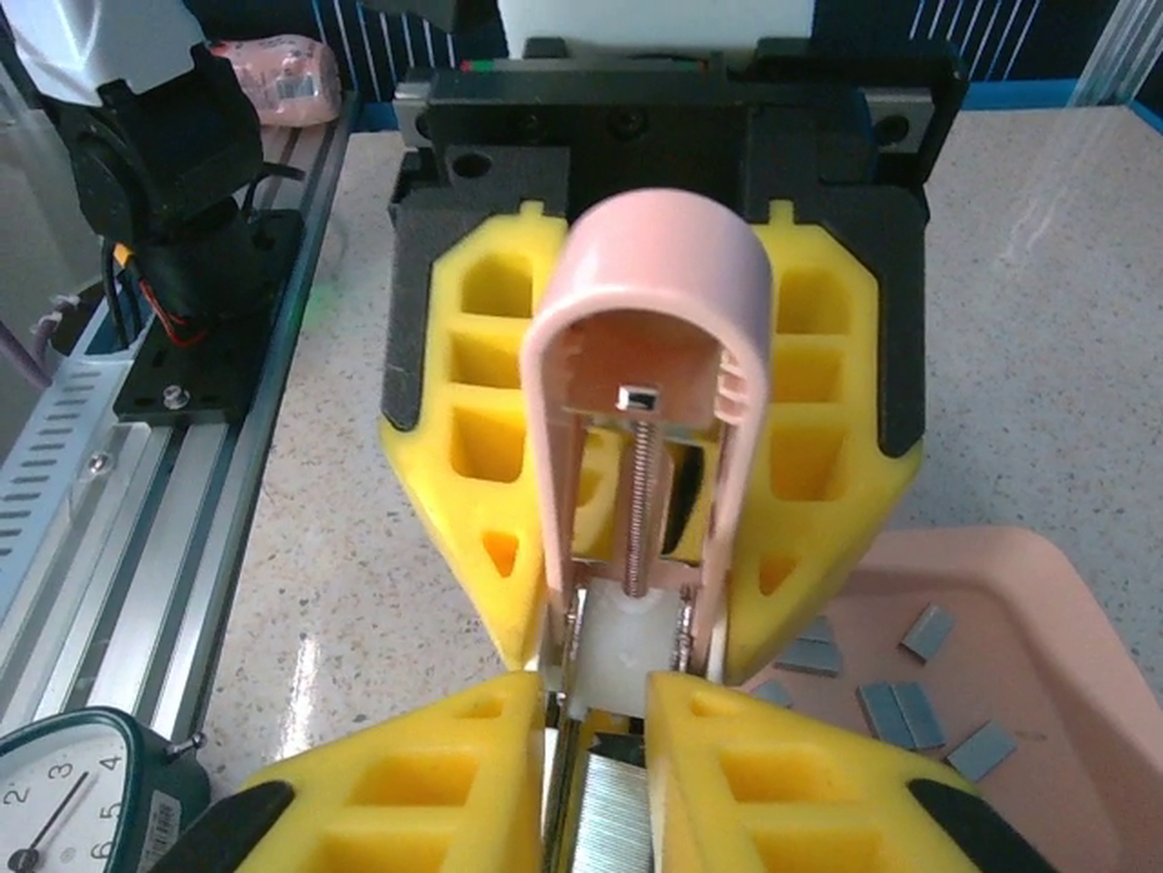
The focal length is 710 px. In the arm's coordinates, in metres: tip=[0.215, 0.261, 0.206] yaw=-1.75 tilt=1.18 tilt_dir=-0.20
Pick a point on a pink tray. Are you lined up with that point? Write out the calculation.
Pink tray: at (1036, 602)
Going straight down, the gripper lands at: (592, 728)
Gap right in the image ≈ 0.196 m
Gap up in the image ≈ 0.111 m
Image right, in the arm's axes = (cos(yaw), sin(yaw)) = (cos(-1.75), sin(-1.75)) = (-0.178, -0.984)
Image up, in the arm's axes = (-sin(yaw), cos(yaw)) = (0.984, -0.178)
Move = gap right × image right + gap up × image up = 0.196 × (-0.178, -0.984) + 0.111 × (0.984, -0.178) = (0.074, -0.213) m
New position = tip + move = (0.215, 0.261) + (0.074, -0.213) = (0.289, 0.048) m
Distance to move = √(0.074² + (-0.213)²) = 0.225 m
Lined up (within 0.02 m)? 0.225 ≥ 0.02, so no
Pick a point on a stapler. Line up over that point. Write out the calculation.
Stapler: at (646, 273)
Going straight down, the gripper lands at: (592, 728)
Gap right in the image ≈ 0.003 m
Gap up in the image ≈ 0.012 m
Image right, in the arm's axes = (cos(yaw), sin(yaw)) = (cos(-1.75), sin(-1.75)) = (-0.178, -0.984)
Image up, in the arm's axes = (-sin(yaw), cos(yaw)) = (0.984, -0.178)
Move = gap right × image right + gap up × image up = 0.003 × (-0.178, -0.984) + 0.012 × (0.984, -0.178) = (0.011, -0.005) m
New position = tip + move = (0.215, 0.261) + (0.011, -0.005) = (0.226, 0.256) m
Distance to move = √(0.011² + (-0.005)²) = 0.012 m
Lined up already (within 0.02 m)? 0.012 < 0.02, so yes
